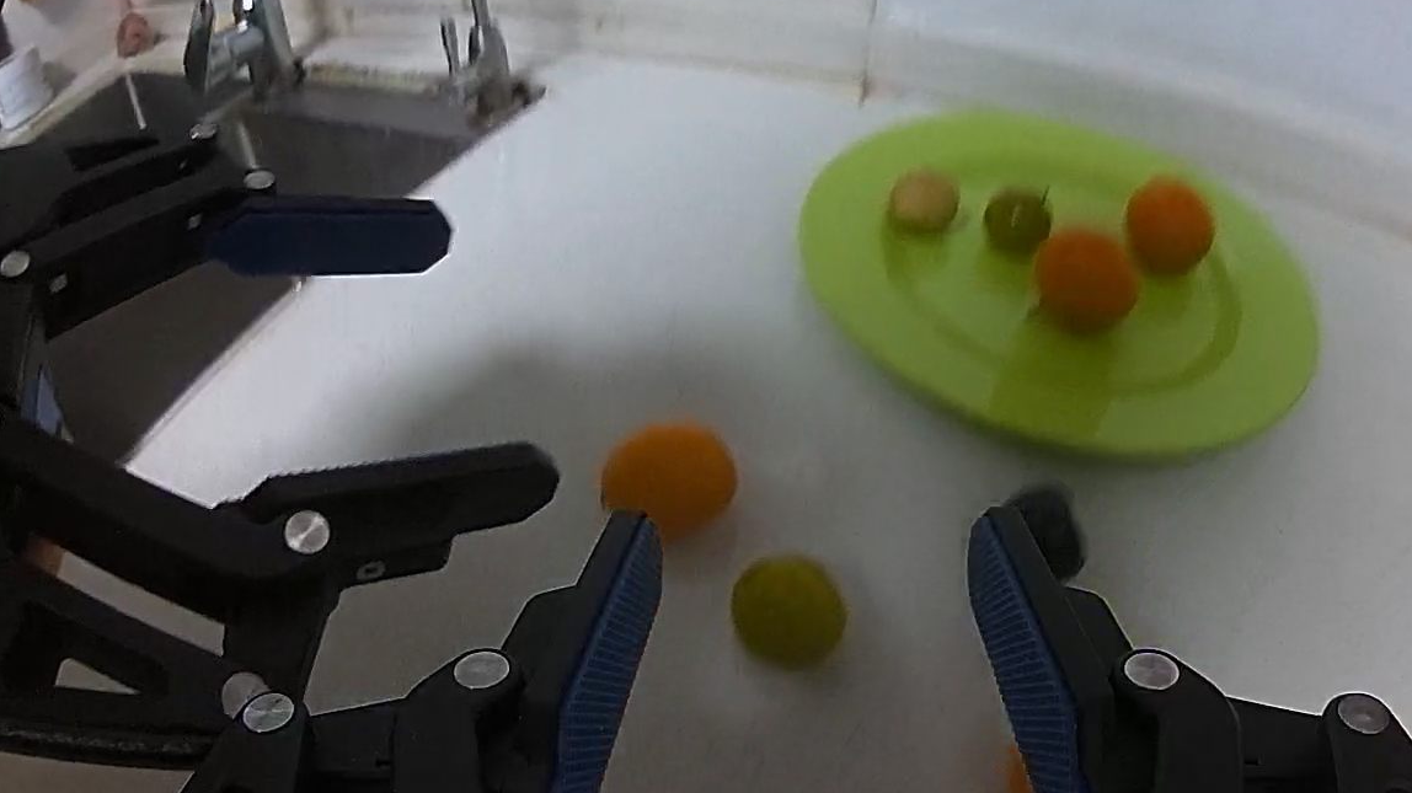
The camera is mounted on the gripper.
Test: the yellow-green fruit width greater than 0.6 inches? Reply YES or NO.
YES
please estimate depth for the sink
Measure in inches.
17.1
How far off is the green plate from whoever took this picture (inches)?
9.6
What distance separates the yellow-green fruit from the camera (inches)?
6.8
